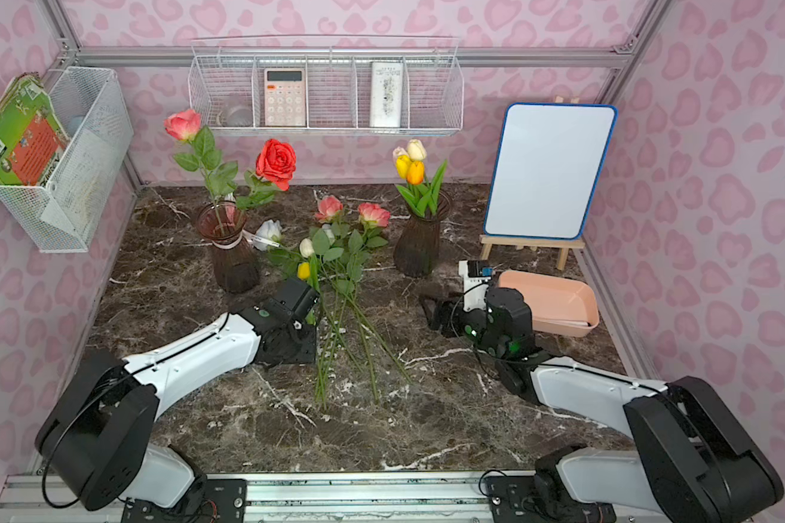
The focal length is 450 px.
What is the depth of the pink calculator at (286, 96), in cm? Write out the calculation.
Real size ≈ 13.0 cm
Edge pixels: (286, 66), (286, 126)
Size in the image = 126 - 66 = 60 px
Depth = focal length * real size / size in the image = 450 * 13.0 / 60 = 97.5 cm
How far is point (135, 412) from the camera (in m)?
0.43
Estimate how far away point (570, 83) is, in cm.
104.9
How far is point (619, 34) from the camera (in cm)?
95.7
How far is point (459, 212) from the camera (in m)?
1.17
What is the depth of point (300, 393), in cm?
87.3
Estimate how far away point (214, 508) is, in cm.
73.9
